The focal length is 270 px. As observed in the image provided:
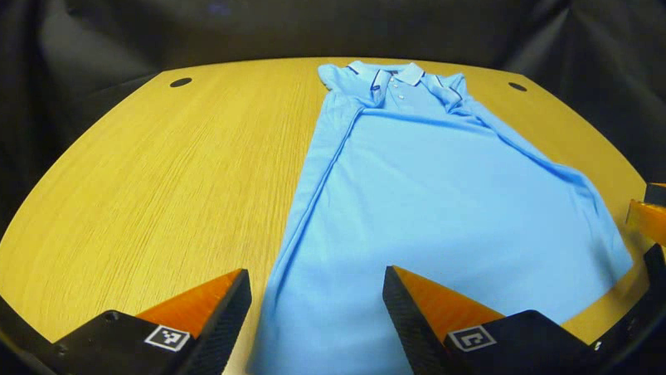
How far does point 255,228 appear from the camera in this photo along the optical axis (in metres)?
0.22

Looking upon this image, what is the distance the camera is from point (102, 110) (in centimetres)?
53.2

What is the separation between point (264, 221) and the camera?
0.729ft

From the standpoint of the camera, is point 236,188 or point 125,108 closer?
point 236,188

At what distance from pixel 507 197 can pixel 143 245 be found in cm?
36.2

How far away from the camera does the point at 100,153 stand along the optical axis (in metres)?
0.29

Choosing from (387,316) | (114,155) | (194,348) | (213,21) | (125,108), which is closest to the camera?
(194,348)

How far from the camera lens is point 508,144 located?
30.6cm

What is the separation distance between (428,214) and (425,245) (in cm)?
3.6

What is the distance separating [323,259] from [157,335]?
0.467 ft

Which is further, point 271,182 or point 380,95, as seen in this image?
point 380,95

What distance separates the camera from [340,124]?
316 millimetres

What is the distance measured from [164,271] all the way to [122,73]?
2.260 ft

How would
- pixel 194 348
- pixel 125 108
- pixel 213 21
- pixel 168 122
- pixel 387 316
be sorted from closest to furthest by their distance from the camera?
pixel 194 348, pixel 387 316, pixel 168 122, pixel 125 108, pixel 213 21

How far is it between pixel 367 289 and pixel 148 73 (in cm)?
76.3

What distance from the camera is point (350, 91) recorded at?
394 millimetres

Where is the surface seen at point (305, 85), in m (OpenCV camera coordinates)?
(-0.048, -0.205, 0.436)

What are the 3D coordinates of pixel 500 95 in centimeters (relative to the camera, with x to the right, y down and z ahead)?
(35.6, -20.8, 44.5)

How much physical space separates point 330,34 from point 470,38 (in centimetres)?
37.6

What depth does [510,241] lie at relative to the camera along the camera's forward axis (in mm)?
202

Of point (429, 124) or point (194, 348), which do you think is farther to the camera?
point (429, 124)

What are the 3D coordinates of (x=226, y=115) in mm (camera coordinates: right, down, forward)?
(-159, -119, 356)

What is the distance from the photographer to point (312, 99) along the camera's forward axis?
389 mm
